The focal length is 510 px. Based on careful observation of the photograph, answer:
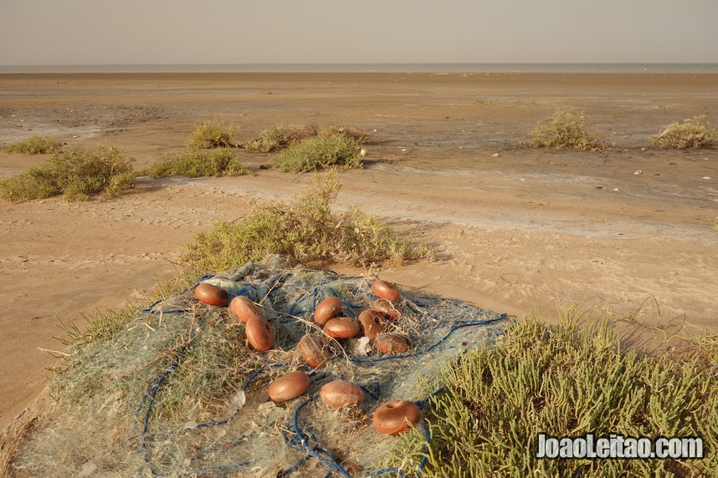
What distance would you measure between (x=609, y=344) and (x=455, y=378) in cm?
110

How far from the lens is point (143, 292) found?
17.7ft

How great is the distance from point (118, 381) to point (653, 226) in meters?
7.60

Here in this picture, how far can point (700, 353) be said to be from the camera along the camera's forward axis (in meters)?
3.65

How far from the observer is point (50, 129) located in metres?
20.6

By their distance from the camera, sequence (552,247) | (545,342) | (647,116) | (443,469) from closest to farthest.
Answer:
(443,469), (545,342), (552,247), (647,116)

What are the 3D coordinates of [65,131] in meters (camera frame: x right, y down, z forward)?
(-11.40, -4.18, 19.87)

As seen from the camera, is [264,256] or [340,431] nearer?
[340,431]

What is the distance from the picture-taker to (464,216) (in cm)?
836

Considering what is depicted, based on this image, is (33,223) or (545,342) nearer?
(545,342)

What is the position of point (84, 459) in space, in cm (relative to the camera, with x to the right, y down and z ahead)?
(-164, 132, 306)

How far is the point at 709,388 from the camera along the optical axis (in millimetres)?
3133

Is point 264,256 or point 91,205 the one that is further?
point 91,205

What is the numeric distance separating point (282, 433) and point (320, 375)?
0.53 m

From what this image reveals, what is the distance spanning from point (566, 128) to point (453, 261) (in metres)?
11.0

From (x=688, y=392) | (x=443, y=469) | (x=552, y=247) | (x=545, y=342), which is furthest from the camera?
(x=552, y=247)

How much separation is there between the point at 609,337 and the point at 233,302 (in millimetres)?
2827

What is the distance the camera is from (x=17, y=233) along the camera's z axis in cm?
768

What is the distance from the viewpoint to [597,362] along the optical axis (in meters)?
3.31

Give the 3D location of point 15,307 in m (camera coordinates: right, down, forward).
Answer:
(-3.55, 0.70, 5.29)

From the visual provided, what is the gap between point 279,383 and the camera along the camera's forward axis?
330 cm

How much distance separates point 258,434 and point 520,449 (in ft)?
5.02

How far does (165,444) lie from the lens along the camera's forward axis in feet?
9.94
